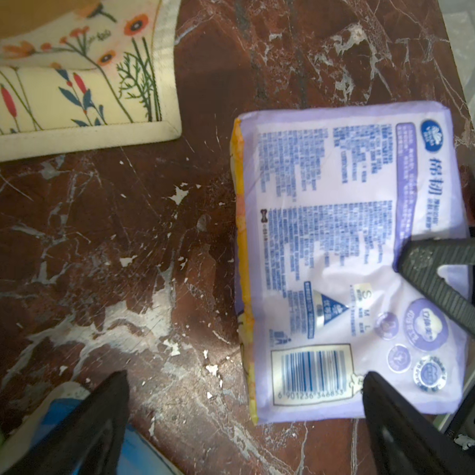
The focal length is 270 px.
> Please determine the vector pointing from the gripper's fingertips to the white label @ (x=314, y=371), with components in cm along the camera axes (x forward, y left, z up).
(2.8, -3.0, -0.8)
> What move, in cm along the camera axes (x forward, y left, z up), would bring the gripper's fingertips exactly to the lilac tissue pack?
(2.5, -4.5, 7.4)
